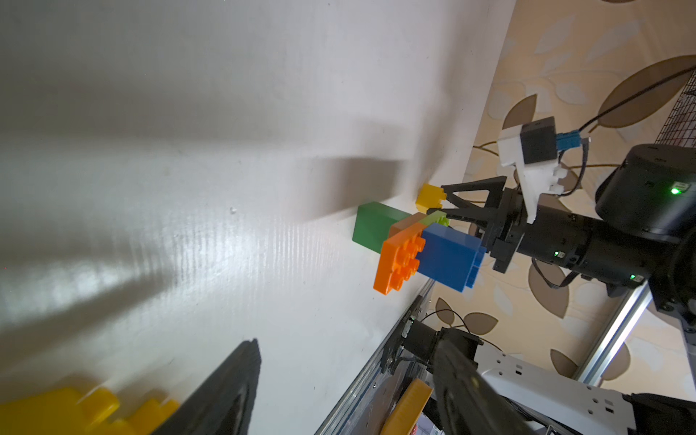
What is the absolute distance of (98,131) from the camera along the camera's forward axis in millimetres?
68

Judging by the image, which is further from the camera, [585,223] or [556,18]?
[556,18]

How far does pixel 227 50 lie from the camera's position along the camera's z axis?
0.089 metres

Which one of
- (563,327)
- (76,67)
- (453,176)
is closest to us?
(76,67)

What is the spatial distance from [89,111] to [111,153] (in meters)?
0.011

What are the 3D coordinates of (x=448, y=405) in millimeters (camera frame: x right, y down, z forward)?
(35, 61, 83)

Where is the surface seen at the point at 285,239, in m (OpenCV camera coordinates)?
(-0.037, 0.013, 0.146)

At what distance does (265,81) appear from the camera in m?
0.104

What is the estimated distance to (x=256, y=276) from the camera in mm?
135

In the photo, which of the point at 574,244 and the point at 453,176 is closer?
the point at 574,244

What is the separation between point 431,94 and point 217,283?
10.51 inches

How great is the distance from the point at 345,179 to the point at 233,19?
10.8 cm

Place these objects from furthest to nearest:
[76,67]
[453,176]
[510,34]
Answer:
[510,34], [453,176], [76,67]

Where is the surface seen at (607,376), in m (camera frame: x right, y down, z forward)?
(0.652, 0.375, 0.605)

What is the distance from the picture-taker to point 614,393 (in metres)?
0.374

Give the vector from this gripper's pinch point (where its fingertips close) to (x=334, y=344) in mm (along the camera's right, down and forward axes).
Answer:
(-14, 75, 160)

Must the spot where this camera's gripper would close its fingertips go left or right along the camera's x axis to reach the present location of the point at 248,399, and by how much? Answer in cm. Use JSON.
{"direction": "left", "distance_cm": 3.5}

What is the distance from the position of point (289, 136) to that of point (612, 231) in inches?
13.38

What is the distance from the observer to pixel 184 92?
82 mm

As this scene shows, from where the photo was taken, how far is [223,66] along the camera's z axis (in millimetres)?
89

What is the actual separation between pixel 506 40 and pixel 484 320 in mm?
718

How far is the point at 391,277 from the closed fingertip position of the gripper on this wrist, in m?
0.063

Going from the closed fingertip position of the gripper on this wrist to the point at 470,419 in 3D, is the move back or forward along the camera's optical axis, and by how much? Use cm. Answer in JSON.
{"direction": "back", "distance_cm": 2.6}

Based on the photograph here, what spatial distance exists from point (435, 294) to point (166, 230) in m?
0.845

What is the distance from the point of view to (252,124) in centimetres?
10.6

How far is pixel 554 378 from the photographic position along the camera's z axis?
0.397 metres

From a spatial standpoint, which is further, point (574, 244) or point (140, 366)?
point (574, 244)
